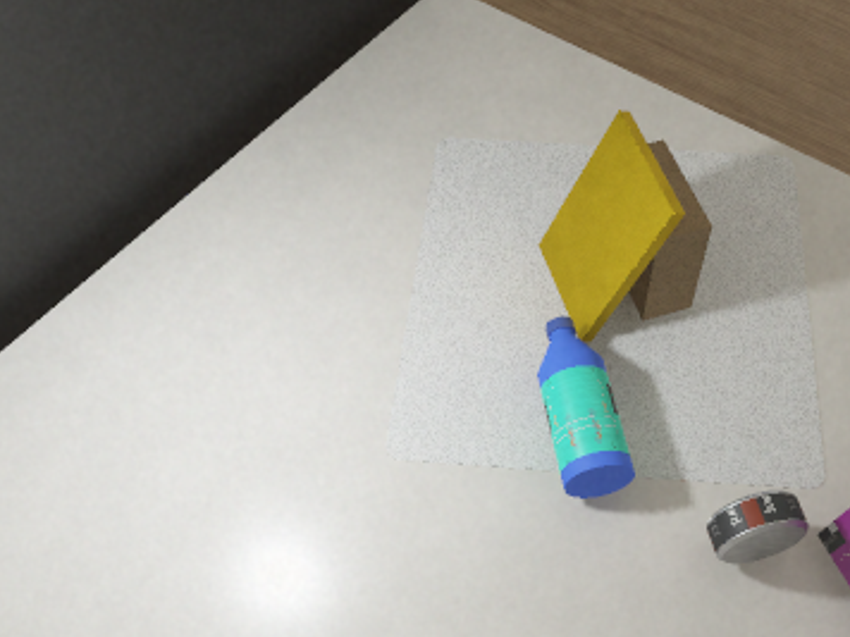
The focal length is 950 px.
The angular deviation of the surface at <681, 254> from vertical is 0°.
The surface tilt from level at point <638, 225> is 65°.
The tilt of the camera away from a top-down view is 35°.
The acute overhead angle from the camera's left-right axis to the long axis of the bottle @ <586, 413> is 82°.
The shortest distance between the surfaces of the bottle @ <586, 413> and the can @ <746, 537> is 8 cm.
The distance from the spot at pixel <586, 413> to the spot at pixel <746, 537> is 18 cm.
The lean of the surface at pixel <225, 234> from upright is 90°.
